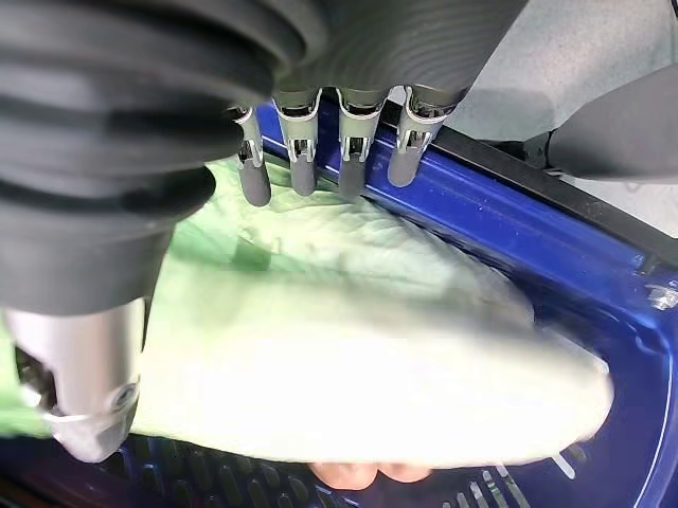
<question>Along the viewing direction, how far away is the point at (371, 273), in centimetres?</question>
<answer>15.9 centimetres</answer>
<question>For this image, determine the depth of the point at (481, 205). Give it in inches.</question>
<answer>6.2 inches</answer>
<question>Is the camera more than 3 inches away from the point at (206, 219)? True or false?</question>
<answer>true</answer>
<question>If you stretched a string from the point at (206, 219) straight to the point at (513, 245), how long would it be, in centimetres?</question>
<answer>14.6 centimetres</answer>
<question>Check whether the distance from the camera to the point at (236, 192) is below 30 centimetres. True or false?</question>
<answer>true</answer>
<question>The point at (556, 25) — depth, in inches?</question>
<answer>21.5 inches</answer>
